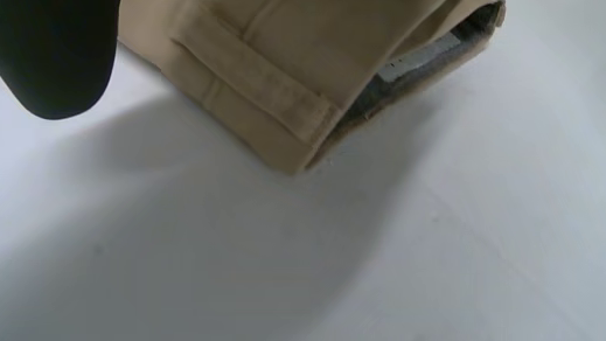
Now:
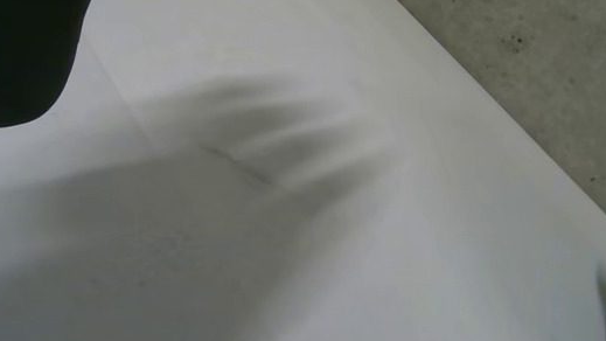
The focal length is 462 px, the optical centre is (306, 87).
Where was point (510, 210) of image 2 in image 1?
out of view
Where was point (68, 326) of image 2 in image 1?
[272, 212]
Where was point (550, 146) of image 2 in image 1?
out of view
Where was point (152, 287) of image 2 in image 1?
[326, 173]
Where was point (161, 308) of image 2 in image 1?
[339, 188]
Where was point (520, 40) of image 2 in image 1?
out of view
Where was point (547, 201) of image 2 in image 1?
out of view
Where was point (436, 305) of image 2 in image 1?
[576, 150]
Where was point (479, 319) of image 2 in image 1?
out of view
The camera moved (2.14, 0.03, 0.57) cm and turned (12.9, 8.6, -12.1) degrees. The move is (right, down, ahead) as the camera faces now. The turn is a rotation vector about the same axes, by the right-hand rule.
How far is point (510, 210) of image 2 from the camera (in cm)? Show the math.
In image 1: out of view, so can't triangulate
Depth by eye ≈ 36.1 cm
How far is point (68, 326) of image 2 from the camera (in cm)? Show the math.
In image 1: (272, 212)
Lens distortion: small
Corrected for the turn = (272, 212) rotated by (-12.9, -8.6, 12.1) degrees = (154, 319)
Shift in x = 154 - 68 = 86 px
Pixels from centre = 154 - 306 = -152 px
Depth = (focal length × move right - pixels from centre × move ahead) / shift = (462 × 2.14 - (-152) × 0.57) / 86 = (988.68 - (-86.64)) / 86 = 1075.32 / 86 = 12.5 cm
